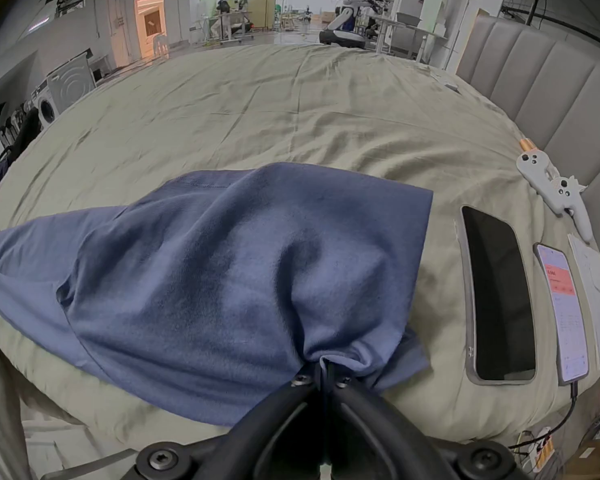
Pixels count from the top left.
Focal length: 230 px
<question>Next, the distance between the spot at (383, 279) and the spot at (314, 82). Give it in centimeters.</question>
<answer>41 cm</answer>
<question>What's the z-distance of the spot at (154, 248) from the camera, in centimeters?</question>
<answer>15 cm</answer>
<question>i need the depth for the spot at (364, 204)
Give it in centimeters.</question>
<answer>12 cm</answer>
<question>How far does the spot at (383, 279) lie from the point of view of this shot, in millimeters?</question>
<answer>110 mm</answer>
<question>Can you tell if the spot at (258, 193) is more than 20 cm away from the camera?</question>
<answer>no</answer>
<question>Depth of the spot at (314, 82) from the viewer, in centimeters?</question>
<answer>37 cm</answer>
